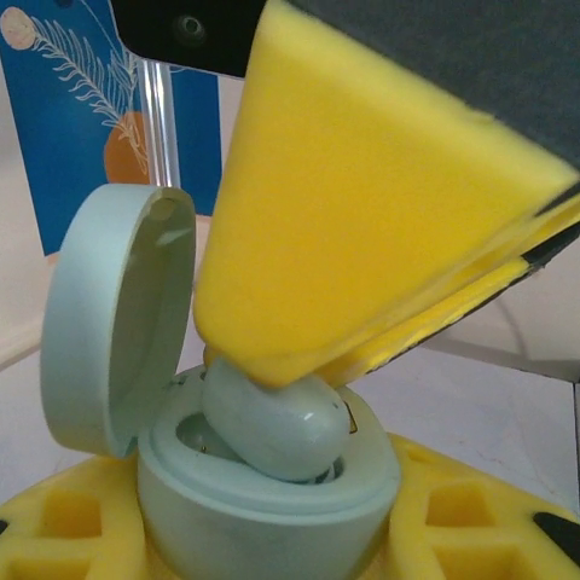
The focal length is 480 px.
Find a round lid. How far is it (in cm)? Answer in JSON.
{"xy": [96, 363], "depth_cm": 5.4}
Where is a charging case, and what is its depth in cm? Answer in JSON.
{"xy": [221, 520], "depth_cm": 5.4}
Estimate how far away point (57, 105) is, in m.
0.690
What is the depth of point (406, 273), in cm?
4.6
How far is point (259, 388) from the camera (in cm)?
6.1
